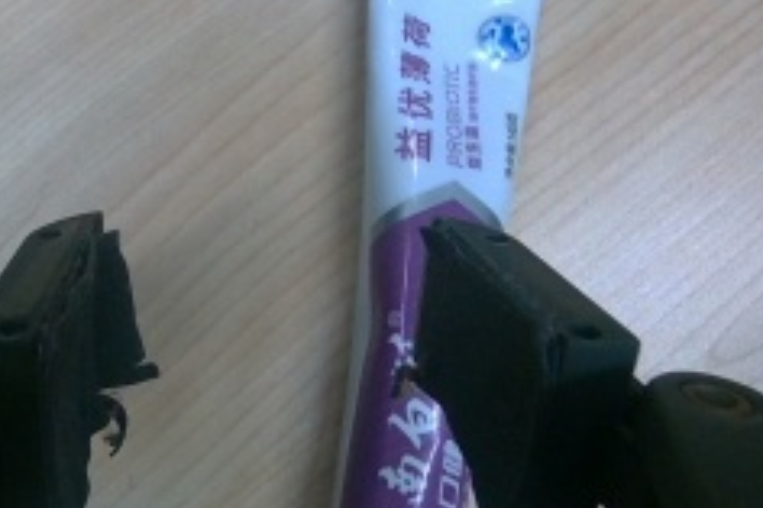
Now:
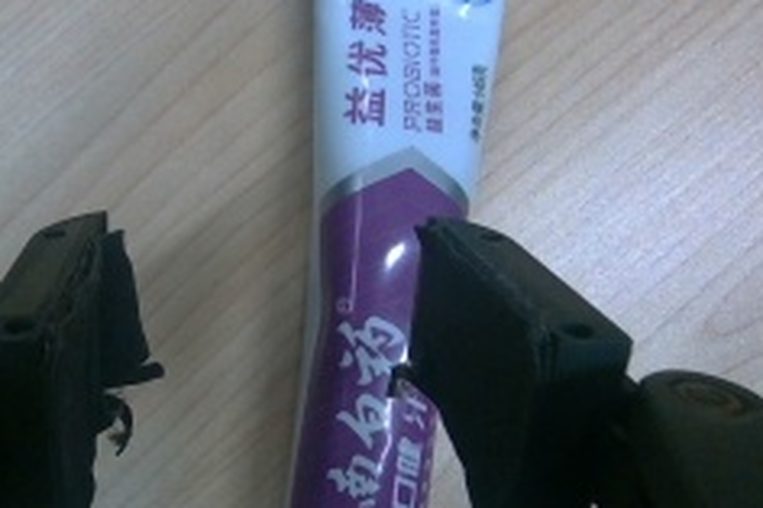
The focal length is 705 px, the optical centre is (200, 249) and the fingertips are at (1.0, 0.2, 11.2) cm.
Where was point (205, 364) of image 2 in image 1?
[258, 375]
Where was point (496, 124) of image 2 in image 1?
[523, 167]
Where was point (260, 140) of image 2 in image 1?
[313, 173]
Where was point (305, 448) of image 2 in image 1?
[356, 450]
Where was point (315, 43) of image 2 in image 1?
[367, 89]
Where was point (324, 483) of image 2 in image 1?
[376, 481]
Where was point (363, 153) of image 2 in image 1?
[411, 185]
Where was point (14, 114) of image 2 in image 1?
[88, 143]
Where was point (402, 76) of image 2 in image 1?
[445, 119]
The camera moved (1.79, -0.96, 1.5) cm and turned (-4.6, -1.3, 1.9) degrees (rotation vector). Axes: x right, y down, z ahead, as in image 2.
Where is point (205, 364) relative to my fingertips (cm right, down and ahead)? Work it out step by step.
In image 1: (258, 375)
Lens distortion: small
Without the rotation = (258, 375) rotated by (4.6, 1.3, -1.9) degrees = (277, 315)
Parallax in x = 277 − 205 = 72 px
Pixels from centre = 277 − 200 = 77 px
Depth = (focal length × move right − pixels from centre × move ahead) ÷ parallax = (705 × 1.79 − 77 × 1.5) ÷ 72 = (1261.95 − 115.5) ÷ 72 = 1146.45 ÷ 72 = 15.9 cm
Right of the camera = (x − centre x) × depth ÷ focal length = (205 − 200) × 15.9 ÷ 705 = 0.1 cm
Down from the camera = (y − centre y) × depth ÷ focal length = (364 − 249) × 15.9 ÷ 705 = 2.6 cm
From the fingertips = (right, down, depth) − fingertips = (0.1, 2.6, 15.9) − (1.0, 0.2, 11.2) = (-0.9, 2.4, 4.7) cm
Would closing now pinch that exact spot? no
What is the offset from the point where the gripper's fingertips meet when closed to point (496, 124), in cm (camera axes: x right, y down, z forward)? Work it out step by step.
In image 1: (523, 167)
Lens distortion: small
Without the rotation = (523, 167) rotated by (4.6, 1.3, -1.9) degrees = (543, 96)
Parallax in x = 543 − 496 = 47 px
Pixels from centre = 543 − 200 = 343 px
Depth = (focal length × move right − pixels from centre × move ahead) ÷ parallax = (705 × 1.79 − 343 × 1.5) ÷ 47 = (1261.95 − 514.5) ÷ 47 = 747.45 ÷ 47 = 15.9 cm
Right of the camera = (x − centre x) × depth ÷ focal length = (496 − 200) × 15.9 ÷ 705 = 6.7 cm
Down from the camera = (y − centre y) × depth ÷ focal length = (124 − 249) × 15.9 ÷ 705 = -2.8 cm
From the fingertips = (right, down, depth) − fingertips = (6.7, -2.8, 15.9) − (1.0, 0.2, 11.2) = (5.7, -3.0, 4.7) cm
Would closing now pinch that exact spot? no
